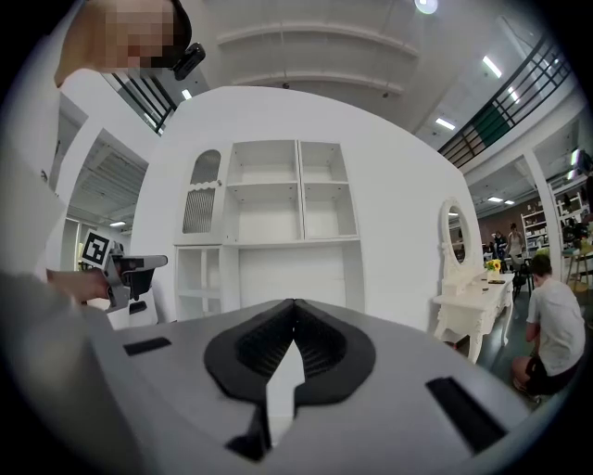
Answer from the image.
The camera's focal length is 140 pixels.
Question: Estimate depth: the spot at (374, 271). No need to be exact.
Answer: 0.87 m

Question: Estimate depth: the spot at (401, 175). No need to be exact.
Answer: 1.02 m

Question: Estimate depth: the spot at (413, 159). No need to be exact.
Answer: 1.08 m

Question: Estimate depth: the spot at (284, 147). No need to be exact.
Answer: 0.84 m

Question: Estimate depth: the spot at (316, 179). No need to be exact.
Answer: 1.01 m

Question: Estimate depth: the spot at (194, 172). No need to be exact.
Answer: 0.70 m

